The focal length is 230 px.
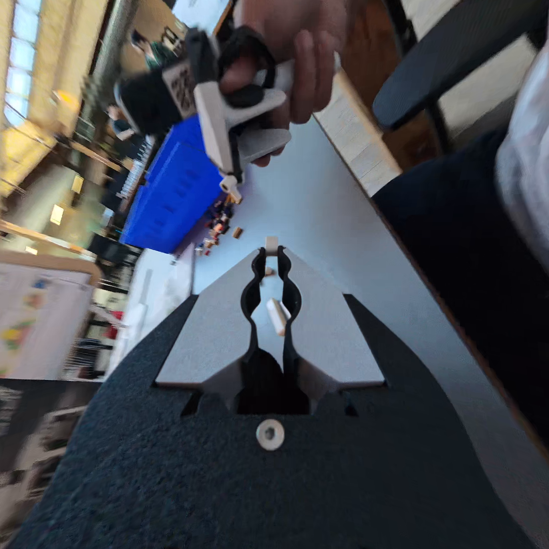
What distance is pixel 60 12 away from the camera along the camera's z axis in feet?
14.77

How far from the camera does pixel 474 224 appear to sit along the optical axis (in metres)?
0.23

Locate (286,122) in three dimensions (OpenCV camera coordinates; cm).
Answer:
(1.0, -13.4, 20.3)

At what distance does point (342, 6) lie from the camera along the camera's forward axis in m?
0.19

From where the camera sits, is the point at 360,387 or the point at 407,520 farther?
the point at 360,387

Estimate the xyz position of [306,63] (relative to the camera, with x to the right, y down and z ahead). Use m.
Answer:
(0.025, -0.168, 0.183)

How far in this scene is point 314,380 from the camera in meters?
0.07

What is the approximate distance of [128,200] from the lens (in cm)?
312.6

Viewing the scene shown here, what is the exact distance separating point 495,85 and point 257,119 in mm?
1205

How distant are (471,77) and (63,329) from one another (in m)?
1.59

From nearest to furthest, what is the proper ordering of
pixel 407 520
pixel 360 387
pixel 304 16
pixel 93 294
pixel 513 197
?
pixel 407 520 < pixel 360 387 < pixel 304 16 < pixel 513 197 < pixel 93 294

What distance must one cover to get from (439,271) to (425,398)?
22.2 cm

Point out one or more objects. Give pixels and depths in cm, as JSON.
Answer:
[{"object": "white brick", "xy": [271, 245], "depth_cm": 13.9}, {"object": "blue bin", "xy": [175, 190], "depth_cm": 42.5}]

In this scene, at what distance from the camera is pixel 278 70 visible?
192 millimetres

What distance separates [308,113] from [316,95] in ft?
0.05

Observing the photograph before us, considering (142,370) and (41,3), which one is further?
(41,3)

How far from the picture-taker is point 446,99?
0.98 meters

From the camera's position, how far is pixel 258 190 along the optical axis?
0.33 metres
